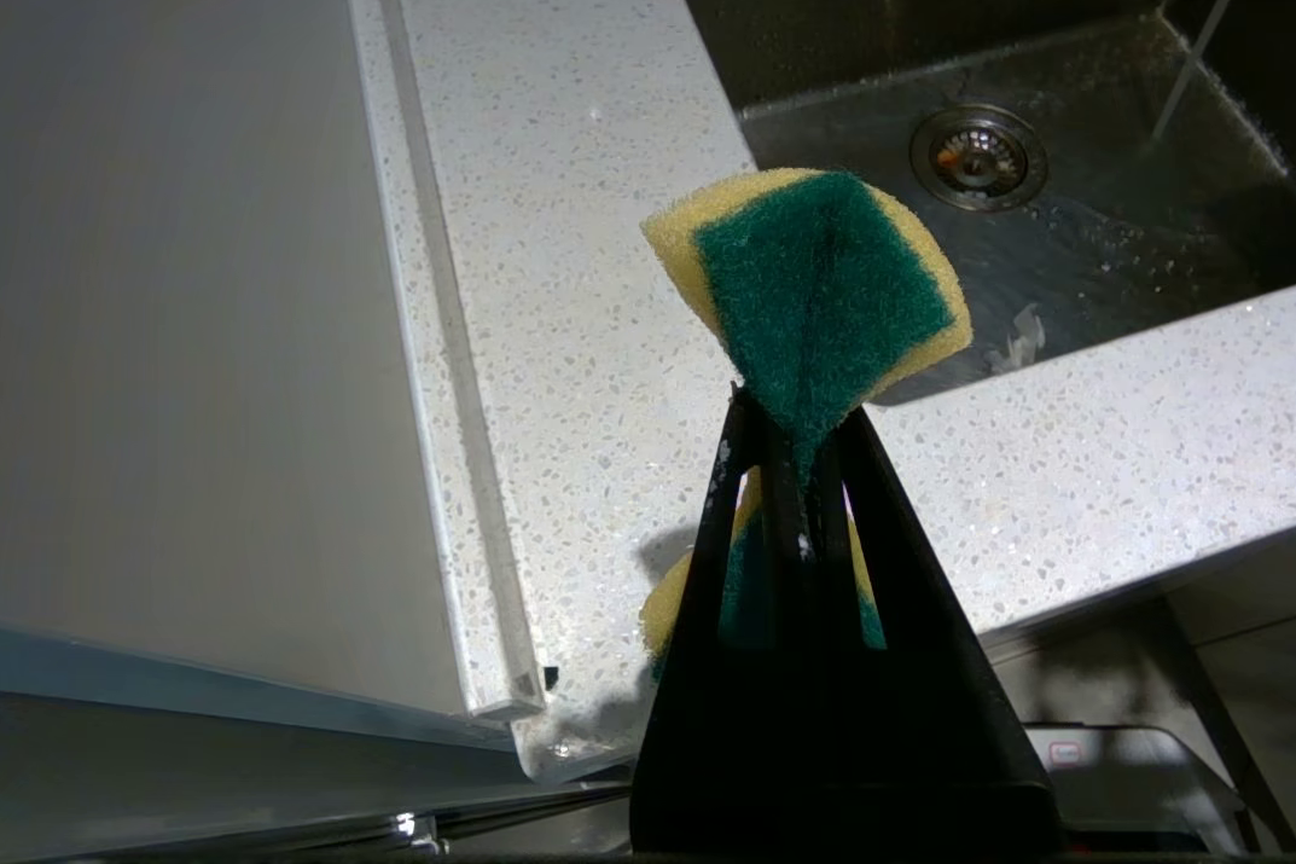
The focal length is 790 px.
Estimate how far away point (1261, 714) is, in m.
0.781
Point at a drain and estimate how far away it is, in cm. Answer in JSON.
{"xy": [980, 155], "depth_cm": 65.5}
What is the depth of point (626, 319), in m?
0.320
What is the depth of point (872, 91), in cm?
68.9
